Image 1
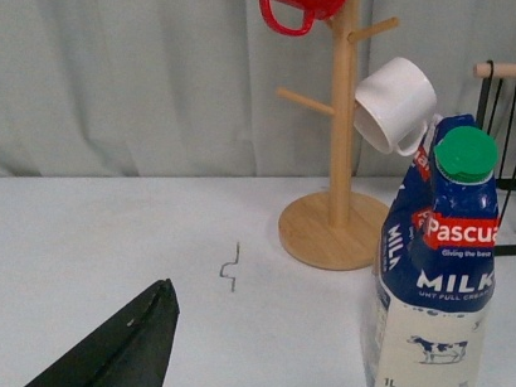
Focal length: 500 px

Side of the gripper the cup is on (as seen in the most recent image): right
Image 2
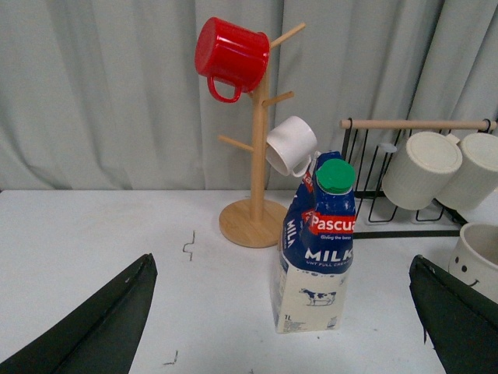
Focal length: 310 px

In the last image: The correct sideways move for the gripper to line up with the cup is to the right.
